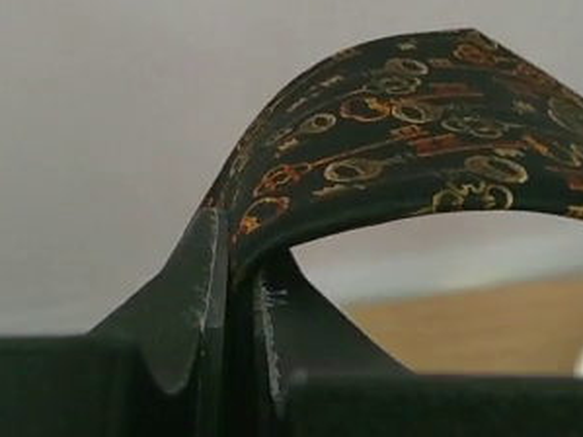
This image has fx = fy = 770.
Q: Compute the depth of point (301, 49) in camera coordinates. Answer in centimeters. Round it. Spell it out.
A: Fifty-one centimetres
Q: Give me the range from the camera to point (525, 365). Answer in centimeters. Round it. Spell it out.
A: Sixty-seven centimetres
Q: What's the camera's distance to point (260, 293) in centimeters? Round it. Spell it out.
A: Ten centimetres
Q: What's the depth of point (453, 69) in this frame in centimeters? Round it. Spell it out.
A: Fourteen centimetres
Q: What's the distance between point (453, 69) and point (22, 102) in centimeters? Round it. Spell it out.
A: Forty-four centimetres
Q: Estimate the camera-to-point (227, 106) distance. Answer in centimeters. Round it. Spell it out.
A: Fifty-five centimetres
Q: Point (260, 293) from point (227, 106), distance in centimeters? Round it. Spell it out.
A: Forty-five centimetres
